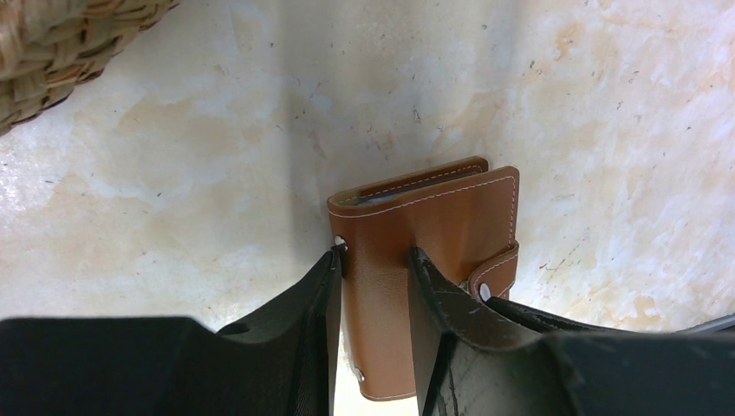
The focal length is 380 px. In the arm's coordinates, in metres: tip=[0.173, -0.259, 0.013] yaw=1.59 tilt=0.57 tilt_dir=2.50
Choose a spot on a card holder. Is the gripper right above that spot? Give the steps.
Card holder: at (442, 208)
Where the gripper would land: (373, 256)
Error right in the image ≈ 0.025 m
Error up in the image ≈ 0.021 m
Image right, in the arm's axes = (cos(yaw), sin(yaw)) = (cos(1.59), sin(1.59)) = (-0.019, 1.000)
Image up, in the arm's axes = (-sin(yaw), cos(yaw)) = (-1.000, -0.019)
Move = error right × image right + error up × image up = 0.025 × (-0.019, 1.000) + 0.021 × (-1.000, -0.019) = (-0.021, 0.025) m
Goal = tip + move = (0.173, -0.259) + (-0.021, 0.025) = (0.152, -0.234) m
Distance to move = √((-0.021)² + 0.025²) = 0.033 m
Lined up (within 0.02 m)? 0.033 ≥ 0.02, so no
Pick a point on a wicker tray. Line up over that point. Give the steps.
Wicker tray: at (62, 35)
Where the gripper would land: (373, 256)
Error right in the image ≈ -0.067 m
Error up in the image ≈ 0.080 m
Image right, in the arm's axes = (cos(yaw), sin(yaw)) = (cos(1.59), sin(1.59)) = (-0.019, 1.000)
Image up, in the arm's axes = (-sin(yaw), cos(yaw)) = (-1.000, -0.019)
Move = error right × image right + error up × image up = -0.067 × (-0.019, 1.000) + 0.080 × (-1.000, -0.019) = (-0.079, -0.069) m
Goal = tip + move = (0.173, -0.259) + (-0.079, -0.069) = (0.094, -0.328) m
Distance to move = √((-0.079)² + (-0.069)²) = 0.105 m
Lined up already (within 0.02 m)? 0.105 ≥ 0.02, so no
